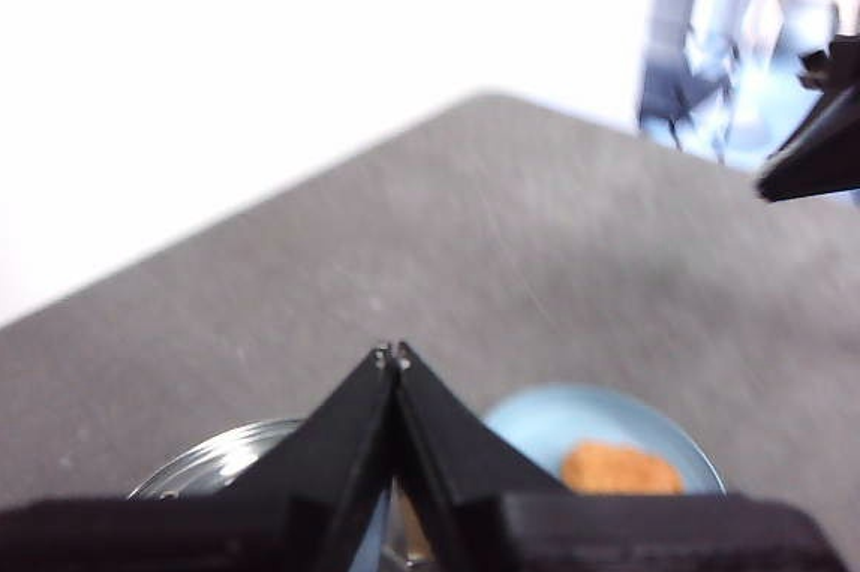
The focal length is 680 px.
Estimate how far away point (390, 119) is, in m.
1.10
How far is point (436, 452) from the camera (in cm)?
8.7
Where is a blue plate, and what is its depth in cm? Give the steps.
Pixel: (546, 420)
Edge pixels: (486, 418), (698, 446)
Size in the image = √((698 − 486)² + (446 − 418)²) = 214 px
Actual size ≈ 17.5 cm
Distance from the camera = focal length × actual size ÷ size in the image = 680 × 17.5 ÷ 214 = 55.6 cm
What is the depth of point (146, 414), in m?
0.64
